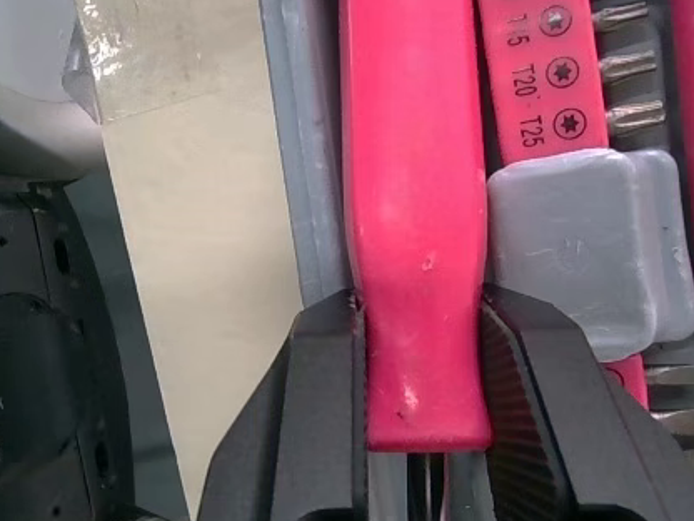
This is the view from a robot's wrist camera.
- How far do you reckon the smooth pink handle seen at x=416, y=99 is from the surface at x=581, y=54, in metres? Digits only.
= 0.026
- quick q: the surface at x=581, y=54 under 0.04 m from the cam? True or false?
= False.
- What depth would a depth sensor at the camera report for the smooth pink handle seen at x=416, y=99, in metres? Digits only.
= 0.090
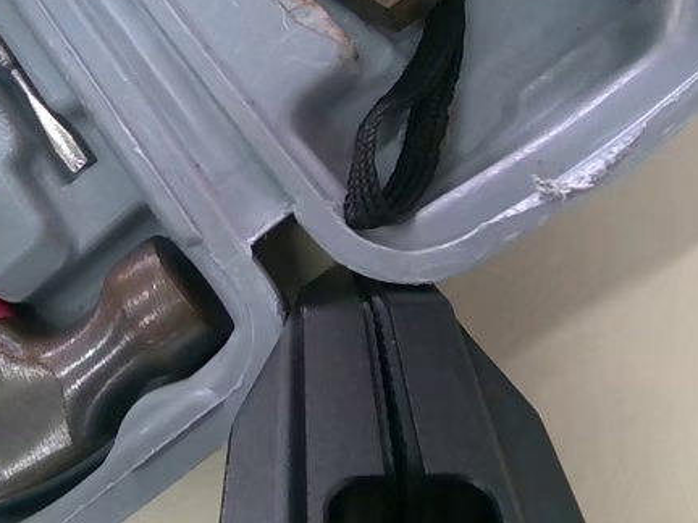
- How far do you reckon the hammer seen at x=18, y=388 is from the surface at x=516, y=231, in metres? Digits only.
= 0.074
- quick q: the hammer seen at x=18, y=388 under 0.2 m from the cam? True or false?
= True.
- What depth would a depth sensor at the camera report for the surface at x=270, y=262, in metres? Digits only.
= 0.092
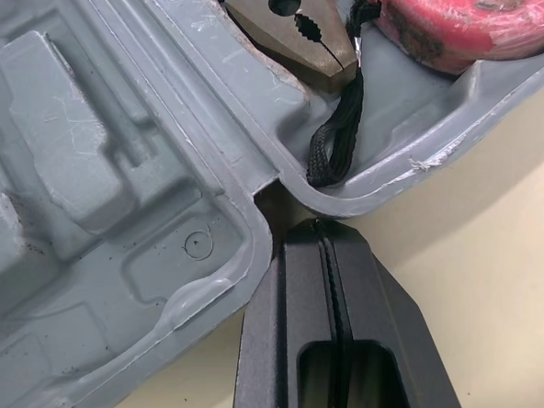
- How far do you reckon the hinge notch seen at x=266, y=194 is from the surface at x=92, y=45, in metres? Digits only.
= 0.070
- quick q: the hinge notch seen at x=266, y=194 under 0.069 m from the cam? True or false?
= False.
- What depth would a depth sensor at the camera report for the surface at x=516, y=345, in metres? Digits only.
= 0.090
